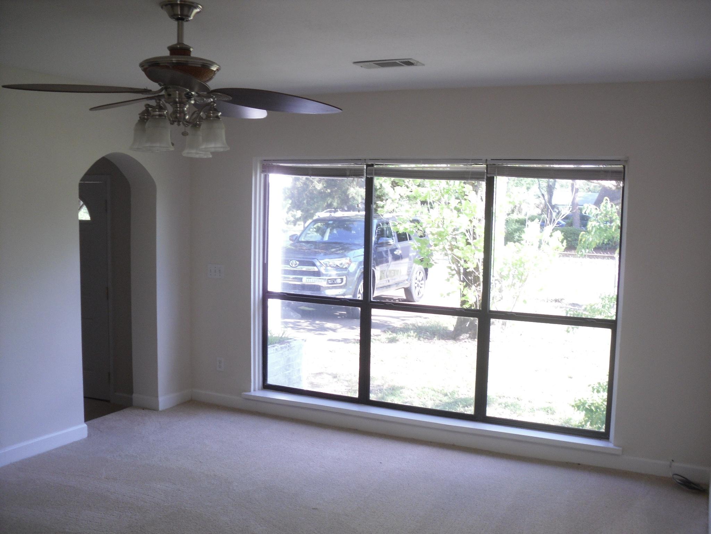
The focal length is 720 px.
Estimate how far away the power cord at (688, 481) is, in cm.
429.3
